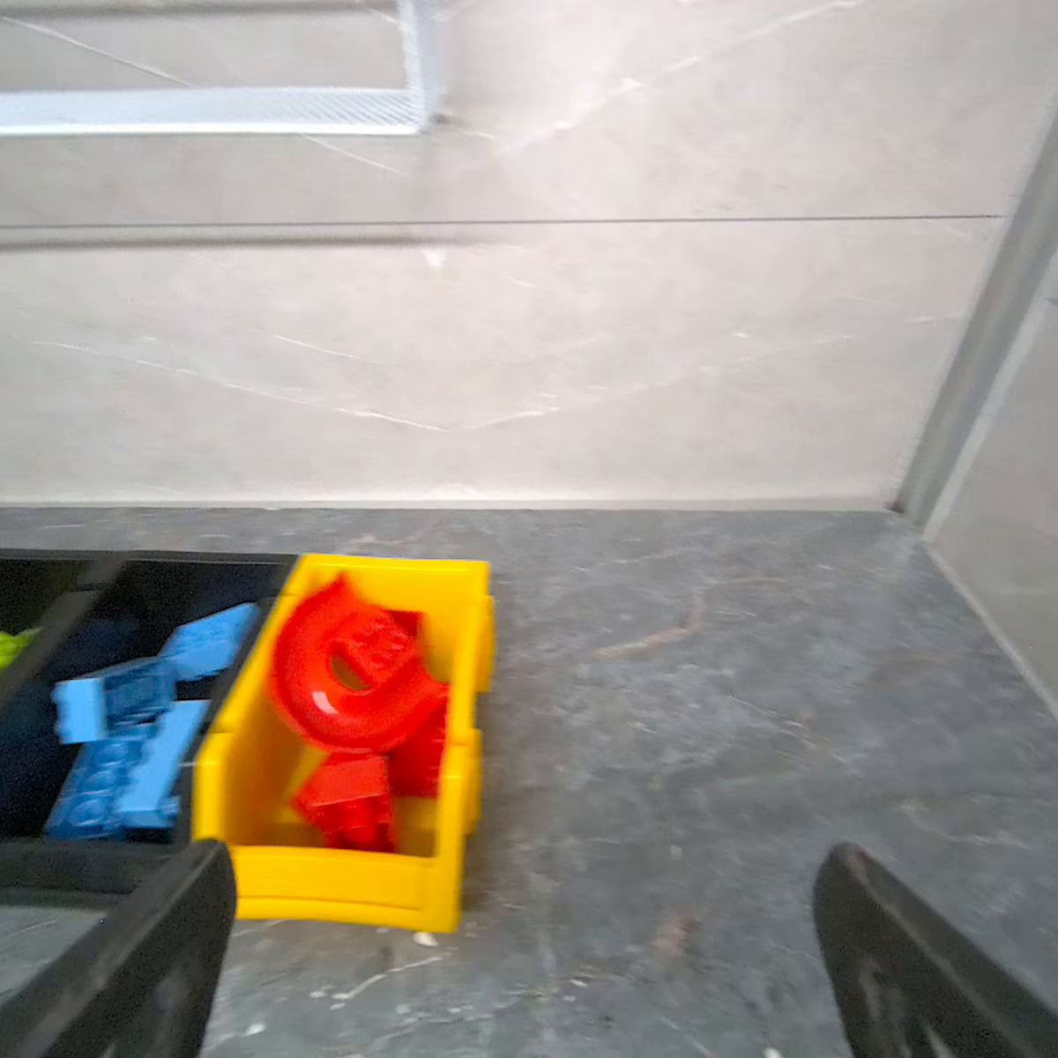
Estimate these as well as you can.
For the yellow bin near (x=296, y=879) versus the small blue lego near (x=203, y=644), the deeper object is the small blue lego.
The distance of the small blue lego near (x=203, y=644) from the yellow bin near (x=296, y=879) is about 17.1 centimetres.
The width across the yellow bin near (x=296, y=879) works out to 12.8 centimetres.
